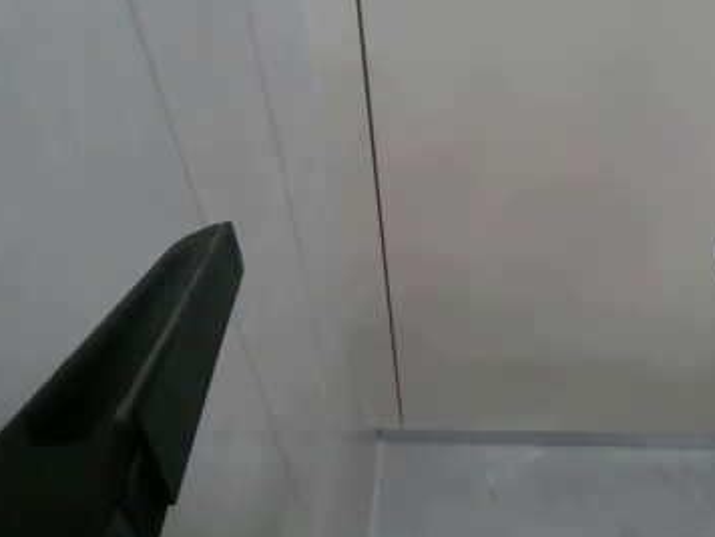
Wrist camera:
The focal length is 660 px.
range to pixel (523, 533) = 0.690 m
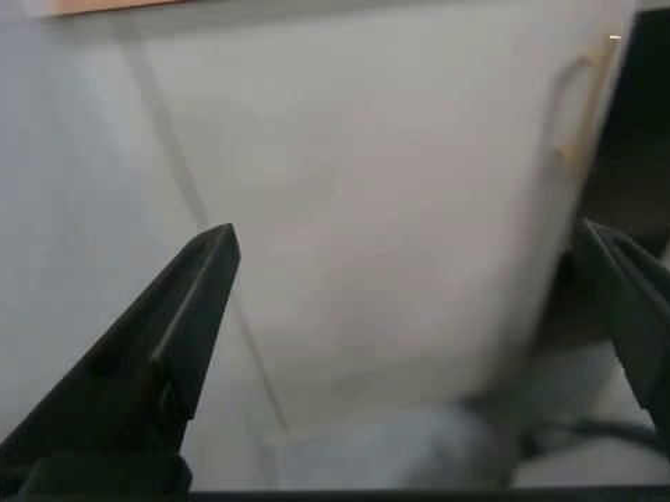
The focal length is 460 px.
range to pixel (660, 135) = 0.435 m
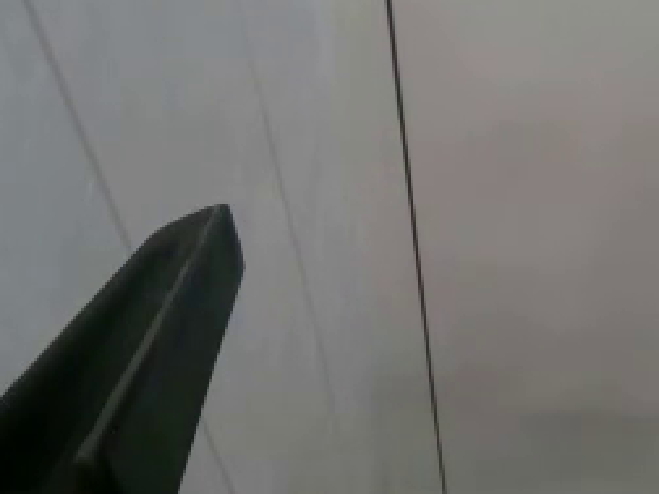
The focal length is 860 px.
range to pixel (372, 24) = 0.384 m
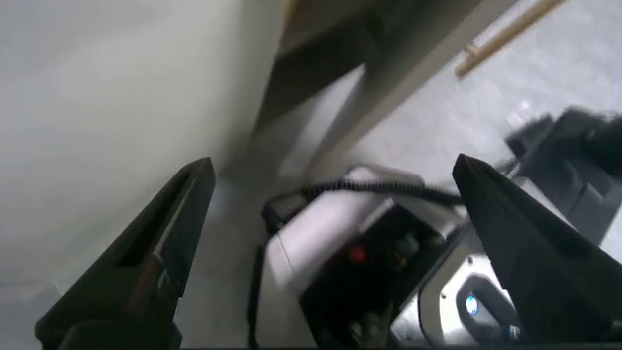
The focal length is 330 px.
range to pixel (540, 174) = 0.443 m
